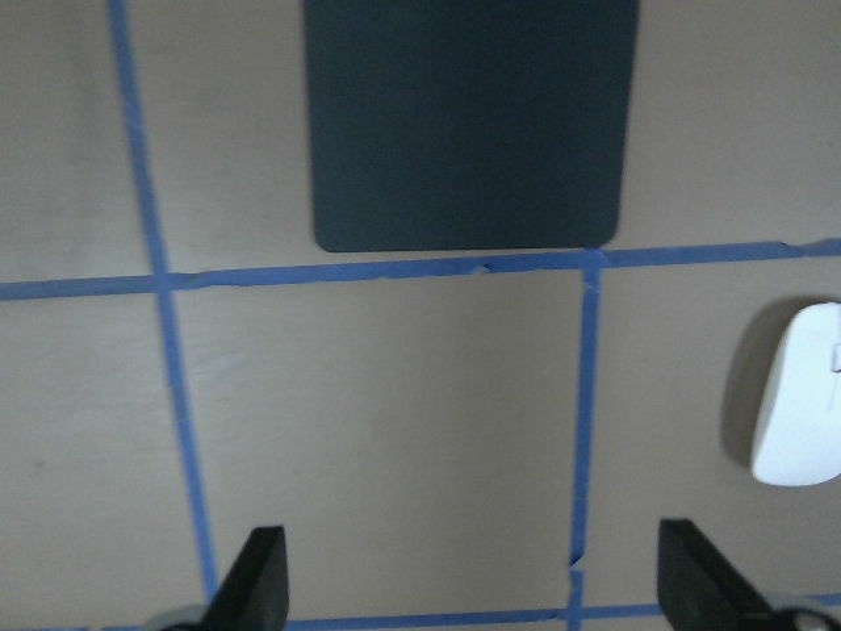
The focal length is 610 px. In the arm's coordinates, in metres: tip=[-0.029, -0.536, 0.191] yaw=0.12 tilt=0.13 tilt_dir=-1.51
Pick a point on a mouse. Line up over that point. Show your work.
Mouse: at (798, 423)
Going straight down, the gripper lands at: (446, 333)
Error right in the picture ≈ 0.203 m
Error up in the picture ≈ -0.057 m
Picture right, in the arm's axes = (cos(yaw), sin(yaw)) = (cos(0.12), sin(0.12)) = (0.993, 0.120)
Picture up, in the arm's axes = (-sin(yaw), cos(yaw)) = (-0.120, 0.993)
Move = error right × picture right + error up × picture up = 0.203 × (0.993, 0.120) + (-0.057) × (-0.120, 0.993) = (0.208, -0.032) m
Target = tip + move = (-0.029, -0.536) + (0.208, -0.032) = (0.179, -0.568) m
Distance to move = √(0.208² + (-0.032)²) = 0.210 m
Lined up already (within 0.02 m)? 0.210 ≥ 0.02, so no
